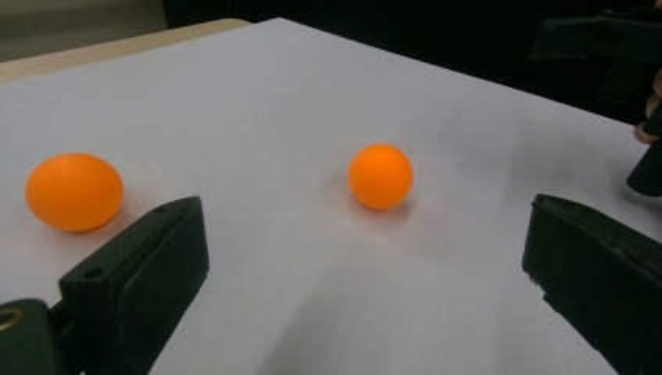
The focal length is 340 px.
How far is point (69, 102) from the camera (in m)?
0.270
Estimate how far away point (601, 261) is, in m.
0.063
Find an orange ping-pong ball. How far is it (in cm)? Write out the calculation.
Location: (74, 186)
Endpoints: (74, 153), (74, 230)
Apparent size = 230 - 153 = 77 px
True size: about 3.8 cm
Depth = focal length * true size / apparent size = 340 * 3.8 / 77 = 16.8 cm
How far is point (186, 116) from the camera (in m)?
0.277
